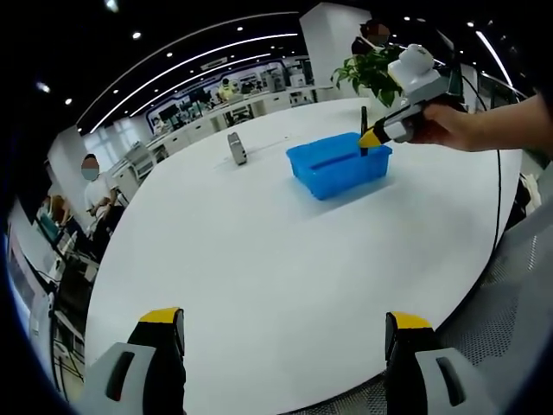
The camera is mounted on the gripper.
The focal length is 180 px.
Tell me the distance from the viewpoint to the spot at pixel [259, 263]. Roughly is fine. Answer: Around 23 centimetres.
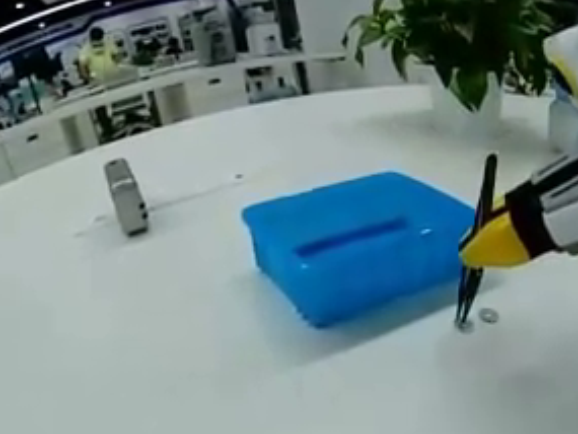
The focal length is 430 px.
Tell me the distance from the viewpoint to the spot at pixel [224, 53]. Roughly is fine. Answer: Around 309 centimetres.
